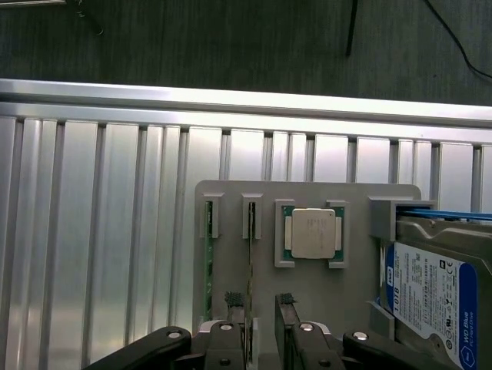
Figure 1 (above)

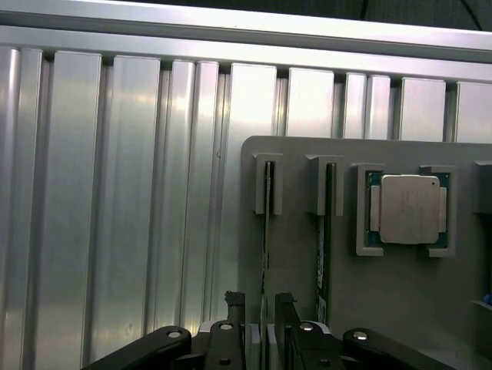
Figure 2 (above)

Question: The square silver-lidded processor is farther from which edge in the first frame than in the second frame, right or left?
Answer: Right.

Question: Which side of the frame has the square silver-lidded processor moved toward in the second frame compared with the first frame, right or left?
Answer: Right.

